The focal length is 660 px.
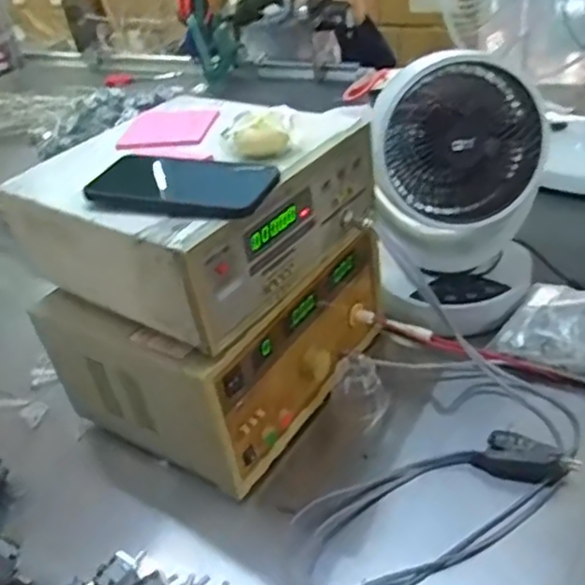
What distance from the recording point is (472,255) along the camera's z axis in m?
0.860

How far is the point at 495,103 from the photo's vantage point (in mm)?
782

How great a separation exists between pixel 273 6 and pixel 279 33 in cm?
6.4

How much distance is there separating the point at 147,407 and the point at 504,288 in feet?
1.510

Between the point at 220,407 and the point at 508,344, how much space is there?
1.180 feet

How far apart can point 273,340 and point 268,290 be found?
6.1cm

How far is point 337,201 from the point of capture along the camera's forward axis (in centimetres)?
65.7

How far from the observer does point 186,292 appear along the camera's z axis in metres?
0.532

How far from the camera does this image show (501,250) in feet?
2.820

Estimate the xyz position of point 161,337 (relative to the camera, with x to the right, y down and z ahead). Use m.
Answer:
(-0.119, 0.041, 0.598)

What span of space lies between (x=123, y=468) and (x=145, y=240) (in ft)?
0.977

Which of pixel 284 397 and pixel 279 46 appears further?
pixel 279 46

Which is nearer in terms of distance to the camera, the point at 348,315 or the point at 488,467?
the point at 488,467

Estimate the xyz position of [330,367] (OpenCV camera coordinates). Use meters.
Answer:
(0.043, 0.085, 0.733)

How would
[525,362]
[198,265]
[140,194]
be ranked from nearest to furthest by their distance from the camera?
[198,265] → [140,194] → [525,362]

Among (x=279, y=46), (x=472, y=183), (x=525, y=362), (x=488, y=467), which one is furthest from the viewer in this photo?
(x=279, y=46)

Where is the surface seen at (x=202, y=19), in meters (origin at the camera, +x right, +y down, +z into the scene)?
(-0.218, -0.657, 1.623)

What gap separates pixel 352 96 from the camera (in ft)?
4.944

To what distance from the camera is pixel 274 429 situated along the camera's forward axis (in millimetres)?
698

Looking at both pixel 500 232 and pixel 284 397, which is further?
pixel 500 232

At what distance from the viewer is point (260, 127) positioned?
0.603m

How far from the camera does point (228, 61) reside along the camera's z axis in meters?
1.733

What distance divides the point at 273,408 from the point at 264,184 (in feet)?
0.853
